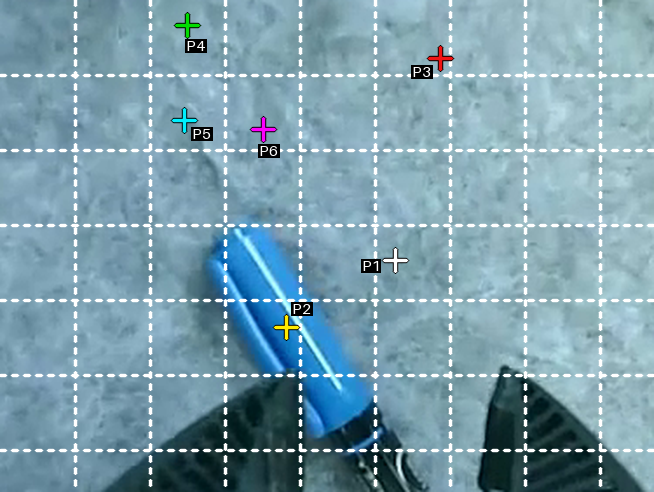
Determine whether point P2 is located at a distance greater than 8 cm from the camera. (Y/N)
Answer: Y
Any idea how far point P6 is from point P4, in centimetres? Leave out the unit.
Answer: 2.4
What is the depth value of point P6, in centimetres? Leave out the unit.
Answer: 15.2
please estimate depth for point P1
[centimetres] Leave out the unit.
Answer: 15.4
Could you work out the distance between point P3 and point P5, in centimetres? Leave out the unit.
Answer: 5.2
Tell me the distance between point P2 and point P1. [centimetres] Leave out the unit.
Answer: 2.7
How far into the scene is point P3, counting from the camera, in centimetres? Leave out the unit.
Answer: 15.6
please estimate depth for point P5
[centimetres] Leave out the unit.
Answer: 15.0
